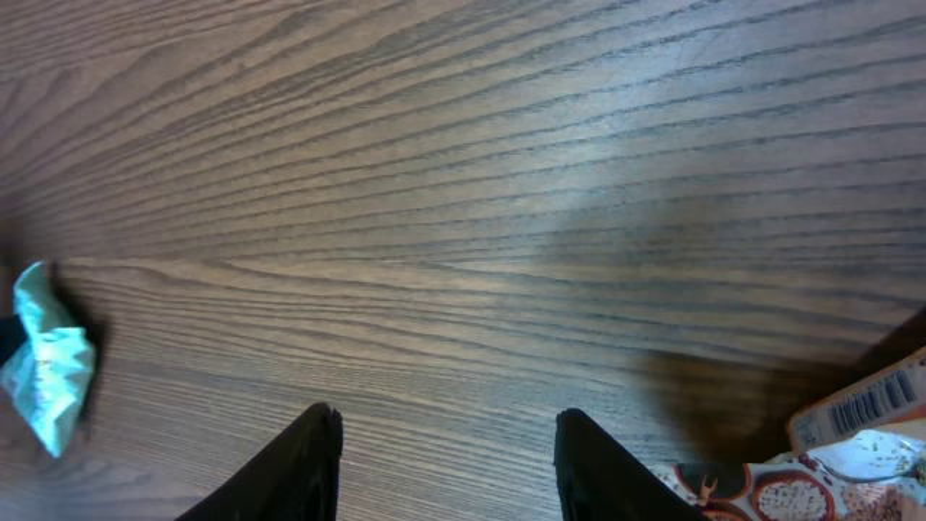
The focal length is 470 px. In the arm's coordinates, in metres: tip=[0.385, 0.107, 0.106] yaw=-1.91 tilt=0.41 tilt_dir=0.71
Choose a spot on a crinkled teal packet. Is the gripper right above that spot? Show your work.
Crinkled teal packet: at (47, 371)
Where the gripper would land: (555, 284)
Error right in the picture: about -0.336 m
Error up in the picture: about -0.092 m
Picture right, in the arm's axes = (cos(yaw), sin(yaw)) = (cos(-1.91), sin(-1.91)) = (-0.333, -0.943)
Picture up, in the arm's axes = (-sin(yaw), cos(yaw)) = (0.943, -0.333)
Move = error right * picture right + error up * picture up = -0.336 * (-0.333, -0.943) + (-0.092) * (0.943, -0.333) = (0.025, 0.347) m
Goal = tip + move = (0.385, 0.107) + (0.025, 0.347) = (0.410, 0.454) m
Length of the move = sqrt(0.025^2 + 0.347^2) = 0.348 m
Lined up (within 0.02 m)? 0.348 >= 0.02, so no
